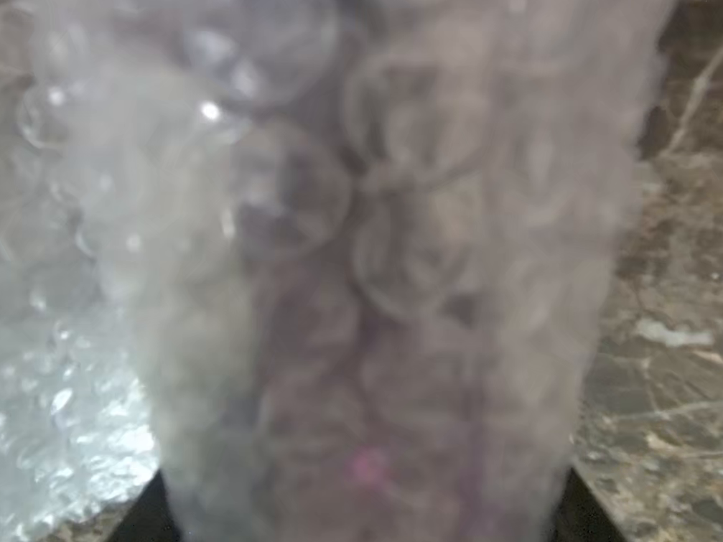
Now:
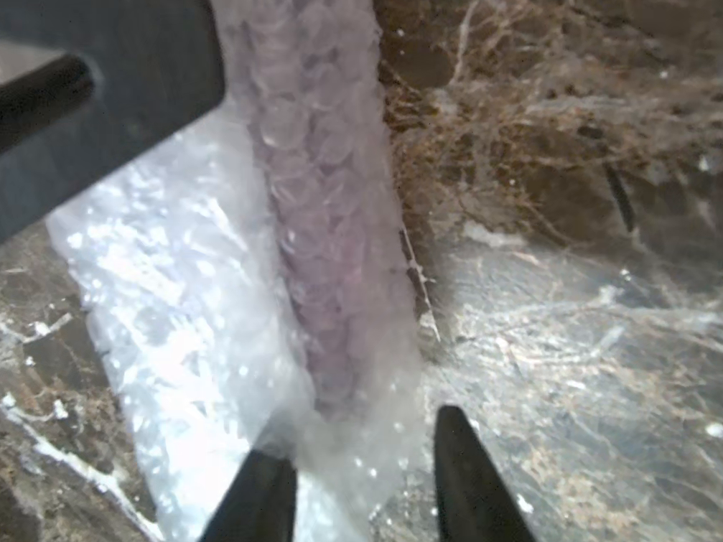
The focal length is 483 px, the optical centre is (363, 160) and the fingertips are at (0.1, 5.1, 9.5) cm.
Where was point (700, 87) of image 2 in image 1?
out of view
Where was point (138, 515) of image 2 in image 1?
out of view
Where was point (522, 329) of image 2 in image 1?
[681, 426]
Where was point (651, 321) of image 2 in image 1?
out of view
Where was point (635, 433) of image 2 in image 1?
out of view
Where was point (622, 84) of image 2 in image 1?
out of view
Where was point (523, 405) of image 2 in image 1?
[662, 494]
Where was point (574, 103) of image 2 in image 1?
out of view
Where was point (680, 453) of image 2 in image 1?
out of view
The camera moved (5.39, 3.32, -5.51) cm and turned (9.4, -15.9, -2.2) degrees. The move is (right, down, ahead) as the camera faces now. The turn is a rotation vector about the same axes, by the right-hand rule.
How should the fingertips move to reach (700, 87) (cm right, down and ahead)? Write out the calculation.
Same point in image 1: out of view, so can't triangulate
Estimated depth ≈ 10.4 cm
Right of the camera = (x - centre x) · depth / focal length = (700 - 363) · 10.4 / 483 = 7.3 cm
Down from the camera = (y - centre y) · depth / focal length = (87 - 160) · 10.4 / 483 = -1.6 cm
From the fingertips = (right, down, depth) - fingertips = (7.3, -1.6, 10.4) - (0.1, 5.1, 9.5) = (7.2, -6.7, 0.9) cm
Would closing now pinch that exact spot? no
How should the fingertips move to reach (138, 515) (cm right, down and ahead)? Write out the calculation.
Same point in image 1: out of view, so can't triangulate
Estimated depth ≈ 22.1 cm
Right of the camera ≈ -10.4 cm
Down from the camera ≈ 15.2 cm
From the fingertips = (right, down, depth) - fingertips = (-10.4, 15.2, 22.1) - (0.1, 5.1, 9.5) = (-10.5, 10.1, 12.6) cm
Would closing now pinch that exact spot? no
